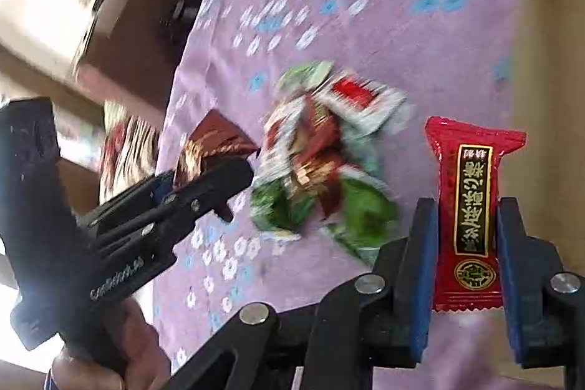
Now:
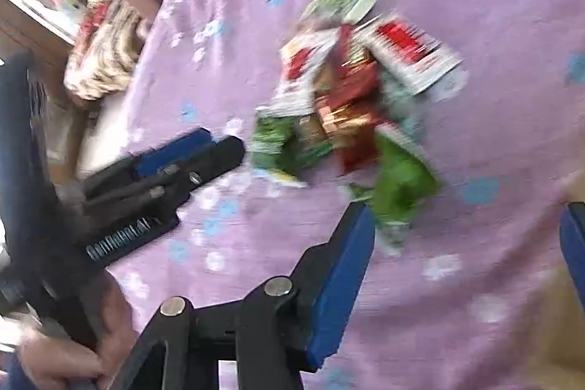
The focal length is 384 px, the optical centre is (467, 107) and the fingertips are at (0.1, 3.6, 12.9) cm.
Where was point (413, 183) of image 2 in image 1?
[377, 211]
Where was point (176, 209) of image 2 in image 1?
[174, 245]
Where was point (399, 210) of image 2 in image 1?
[370, 237]
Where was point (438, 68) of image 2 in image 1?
[386, 108]
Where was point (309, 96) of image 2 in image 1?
[286, 158]
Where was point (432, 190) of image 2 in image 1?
[395, 214]
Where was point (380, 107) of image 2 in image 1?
[345, 153]
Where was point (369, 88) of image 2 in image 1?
[332, 139]
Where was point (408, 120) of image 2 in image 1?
[369, 159]
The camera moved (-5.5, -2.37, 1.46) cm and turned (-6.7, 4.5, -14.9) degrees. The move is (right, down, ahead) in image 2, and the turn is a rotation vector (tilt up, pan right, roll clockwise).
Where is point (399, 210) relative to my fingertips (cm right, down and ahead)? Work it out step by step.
Match in image 1: (370, 237)
Lens distortion: too large to triangulate
Depth ≈ 20.8 cm
Right of the camera ≈ -3.8 cm
Down from the camera ≈ 5.8 cm
Offset = (right, down, depth) - fingertips = (-3.8, 5.8, 20.8) - (0.1, 3.6, 12.9) = (-3.9, 2.2, 7.9) cm
Between the fingers? no
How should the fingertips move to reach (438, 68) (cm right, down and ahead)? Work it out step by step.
Match in image 1: (386, 108)
Lens distortion: small
Corrected for the turn = (386, 108) rotated by (6.7, -4.5, 14.9) degrees = (362, 37)
Disparity in x = 362 - 438 = -76 px
Pixels from centre = 362 - 467 = -105 px
Depth = (focal length * move right - pixels from centre * move ahead) / disparity = (384 * (-5.5) - (-105) * 1.46) / (-76) = (-2112 - (-153.3)) / (-76) = -1958.7 / (-76) = 25.8 cm
Right of the camera = (x - centre x) * depth / focal length = (438 - 467) * 25.8 / 384 = -1.9 cm
Down from the camera = (y - centre y) * depth / focal length = (68 - 107) * 25.8 / 384 = -2.6 cm
Offset = (right, down, depth) - fingertips = (-1.9, -2.6, 25.8) - (0.1, 3.6, 12.9) = (-2.0, -6.2, 12.9) cm
Between the fingers? no
